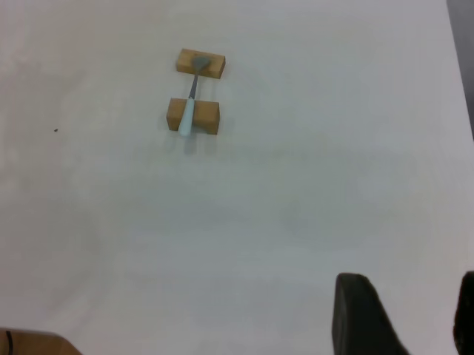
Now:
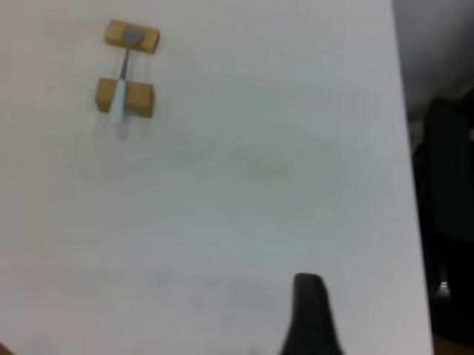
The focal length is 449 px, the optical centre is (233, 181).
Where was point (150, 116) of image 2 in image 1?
[216, 133]
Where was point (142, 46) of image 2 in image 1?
[209, 71]
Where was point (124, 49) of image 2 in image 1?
[192, 75]
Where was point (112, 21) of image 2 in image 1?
[182, 50]
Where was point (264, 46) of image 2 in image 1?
[324, 69]
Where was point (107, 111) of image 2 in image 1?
[177, 128]
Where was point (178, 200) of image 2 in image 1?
[242, 210]
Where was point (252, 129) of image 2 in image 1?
[314, 145]
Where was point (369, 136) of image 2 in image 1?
[436, 151]
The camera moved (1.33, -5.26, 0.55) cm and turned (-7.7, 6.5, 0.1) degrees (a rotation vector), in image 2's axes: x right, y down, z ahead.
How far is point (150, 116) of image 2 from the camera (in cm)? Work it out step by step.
In image 1: (216, 133)
Lens distortion: small
Corrected for the turn = (216, 133) rotated by (7.7, -6.5, -0.1) degrees = (163, 70)
Shift in y = 70 - 116 = -46 px
Pixels from centre = 70 - 181 = -111 px
Depth = (focal length * move down - pixels from centre * move ahead) / shift = (449 * (-5.26) - (-111) * 0.55) / (-46) = (-2361.74 - (-61.05)) / (-46) = -2300.69 / (-46) = 50.0 cm
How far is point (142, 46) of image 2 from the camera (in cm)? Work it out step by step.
In image 1: (209, 71)
Lens distortion: small
Corrected for the turn = (209, 71) rotated by (7.7, -6.5, -0.1) degrees = (155, 3)
Shift in y = 3 - 46 = -43 px
Pixels from centre = 3 - 181 = -178 px
Depth = (focal length * move down - pixels from centre * move ahead) / shift = (449 * (-5.26) - (-178) * 0.55) / (-43) = (-2361.74 - (-97.9)) / (-43) = -2263.84 / (-43) = 52.6 cm
